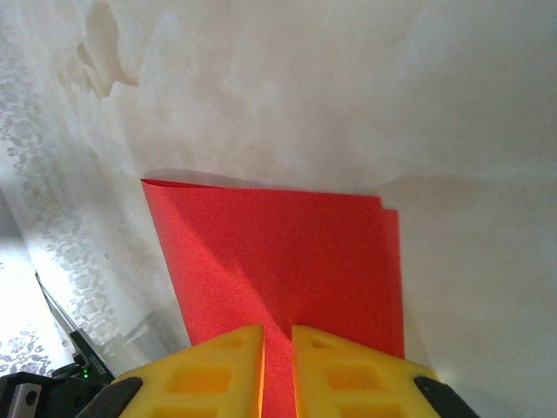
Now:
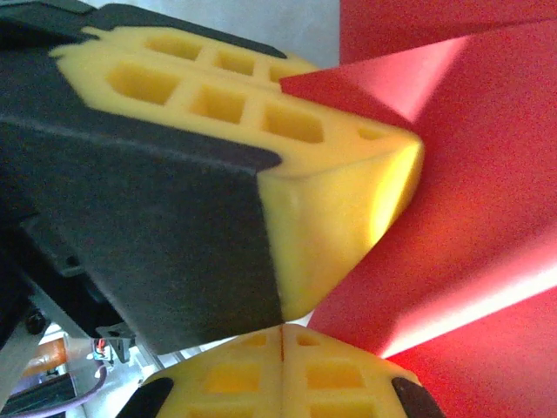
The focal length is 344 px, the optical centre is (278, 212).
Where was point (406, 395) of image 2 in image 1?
on the gripper
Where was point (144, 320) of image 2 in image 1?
moved
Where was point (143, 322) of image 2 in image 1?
moved
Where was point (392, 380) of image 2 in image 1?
on the gripper
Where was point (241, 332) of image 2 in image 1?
on the gripper
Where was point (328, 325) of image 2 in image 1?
on the gripper
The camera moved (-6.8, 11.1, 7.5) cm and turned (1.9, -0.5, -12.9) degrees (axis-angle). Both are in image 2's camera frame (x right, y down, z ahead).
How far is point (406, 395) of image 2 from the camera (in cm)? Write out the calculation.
Match in image 1: it moves with the camera, so can't triangulate
Estimated depth ≈ 5.8 cm
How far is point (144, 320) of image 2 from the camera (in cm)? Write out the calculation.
Match in image 1: it moved, so can't triangulate
Estimated depth ≈ 6.4 cm
